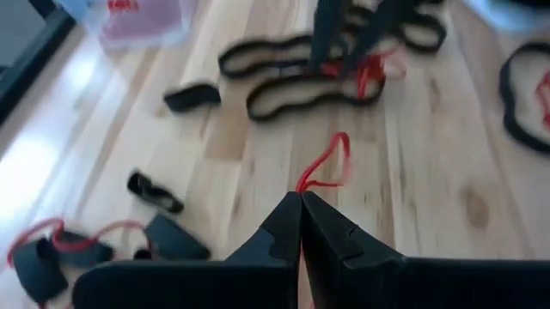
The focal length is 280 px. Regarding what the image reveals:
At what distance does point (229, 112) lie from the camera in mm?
287

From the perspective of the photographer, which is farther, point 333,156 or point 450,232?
point 333,156

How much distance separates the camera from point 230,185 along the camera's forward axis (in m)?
0.25

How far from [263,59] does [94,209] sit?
0.22m

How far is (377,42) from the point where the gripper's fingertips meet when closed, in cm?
9.9

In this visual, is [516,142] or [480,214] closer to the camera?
[480,214]

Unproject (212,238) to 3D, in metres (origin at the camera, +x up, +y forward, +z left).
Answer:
(-0.066, 0.224, 0.052)

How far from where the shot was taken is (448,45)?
0.31 metres

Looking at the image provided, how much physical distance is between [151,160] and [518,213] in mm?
316

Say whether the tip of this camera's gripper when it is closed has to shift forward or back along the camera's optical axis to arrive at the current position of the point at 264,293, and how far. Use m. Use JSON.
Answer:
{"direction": "back", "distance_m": 0.074}

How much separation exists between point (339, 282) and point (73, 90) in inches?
14.85

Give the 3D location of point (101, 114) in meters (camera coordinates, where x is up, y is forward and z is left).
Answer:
(0.046, 0.299, 0.190)

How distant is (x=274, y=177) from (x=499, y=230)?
180 millimetres

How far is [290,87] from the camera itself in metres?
0.30

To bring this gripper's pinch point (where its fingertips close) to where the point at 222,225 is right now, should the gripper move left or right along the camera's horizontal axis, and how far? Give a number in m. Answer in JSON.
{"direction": "left", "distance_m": 0.055}

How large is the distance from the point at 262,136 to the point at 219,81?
0.09 m

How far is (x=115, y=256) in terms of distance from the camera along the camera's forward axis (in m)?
0.22

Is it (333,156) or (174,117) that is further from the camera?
(174,117)

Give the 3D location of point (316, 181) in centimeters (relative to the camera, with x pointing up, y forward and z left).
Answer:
(-2.1, 24.2, -3.5)

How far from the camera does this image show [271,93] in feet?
0.97

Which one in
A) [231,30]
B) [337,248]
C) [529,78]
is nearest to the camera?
[337,248]

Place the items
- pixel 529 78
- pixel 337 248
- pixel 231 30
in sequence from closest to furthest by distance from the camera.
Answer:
pixel 337 248
pixel 529 78
pixel 231 30

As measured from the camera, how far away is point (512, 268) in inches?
1.38

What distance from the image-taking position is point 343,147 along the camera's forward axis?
0.26m

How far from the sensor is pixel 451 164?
240 mm

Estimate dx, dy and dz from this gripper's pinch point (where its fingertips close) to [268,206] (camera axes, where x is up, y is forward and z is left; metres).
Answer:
(-0.023, 0.125, 0.017)

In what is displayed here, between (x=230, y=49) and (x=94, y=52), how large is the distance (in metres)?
0.18
